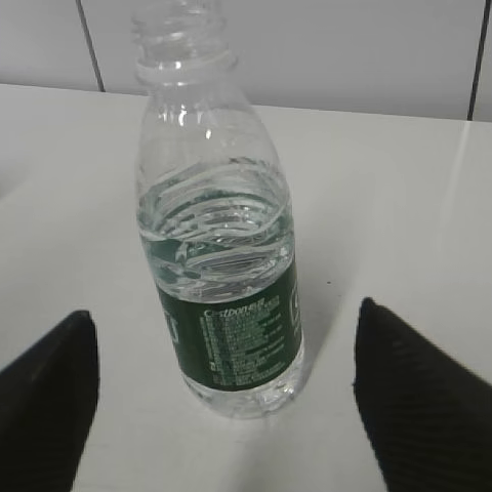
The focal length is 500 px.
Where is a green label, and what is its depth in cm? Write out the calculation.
Location: (234, 345)
Edge pixels: (174, 345), (299, 319)
Size in pixels = √((299 - 174)² + (345 - 319)²) = 128 px
Physical size ≈ 5.5 cm
Depth = focal length · physical size / size in pixels = 500 · 5.5 / 128 = 21.5 cm
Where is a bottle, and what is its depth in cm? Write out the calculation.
Location: (213, 195)
Edge pixels: (138, 214), (290, 201)
Size in pixels = √((290 - 138)² + (214 - 201)²) = 153 px
Physical size ≈ 6.0 cm
Depth = focal length · physical size / size in pixels = 500 · 6.0 / 153 = 19.6 cm
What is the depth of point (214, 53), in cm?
15.4
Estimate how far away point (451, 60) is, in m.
0.429
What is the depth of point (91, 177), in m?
0.444
